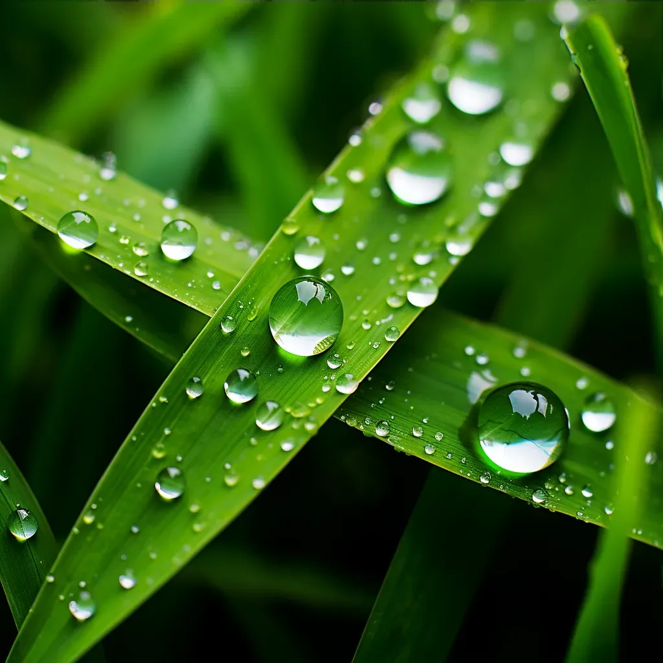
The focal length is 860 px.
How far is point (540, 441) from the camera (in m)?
0.045
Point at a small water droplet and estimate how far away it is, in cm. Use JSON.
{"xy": [305, 316], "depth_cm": 4.5}
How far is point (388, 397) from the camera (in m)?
0.046
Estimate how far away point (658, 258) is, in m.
0.048
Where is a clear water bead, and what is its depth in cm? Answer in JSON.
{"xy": [522, 427], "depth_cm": 4.5}
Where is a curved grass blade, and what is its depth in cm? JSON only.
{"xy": [279, 376], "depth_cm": 4.5}
